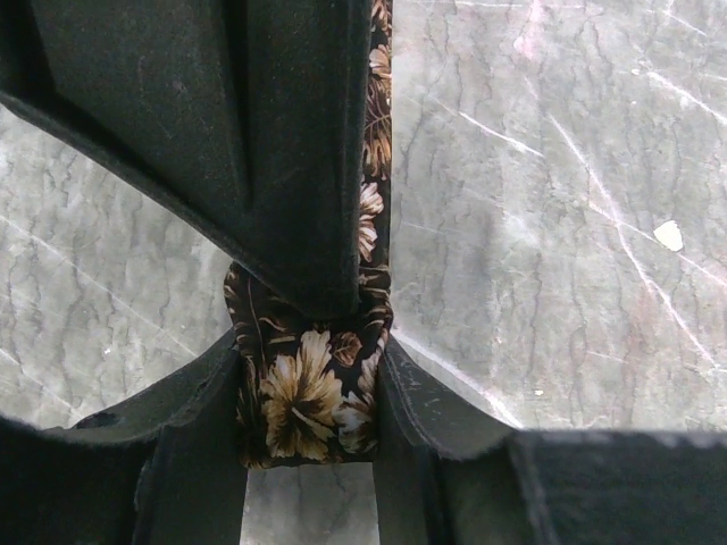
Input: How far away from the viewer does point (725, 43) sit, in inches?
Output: 7 in
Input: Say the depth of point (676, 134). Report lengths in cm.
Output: 17 cm
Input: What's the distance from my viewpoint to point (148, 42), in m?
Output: 0.08 m
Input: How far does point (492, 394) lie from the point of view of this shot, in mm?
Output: 155 mm
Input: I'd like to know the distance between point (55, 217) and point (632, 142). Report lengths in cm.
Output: 19 cm
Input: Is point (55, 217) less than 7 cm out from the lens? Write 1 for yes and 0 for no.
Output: 0
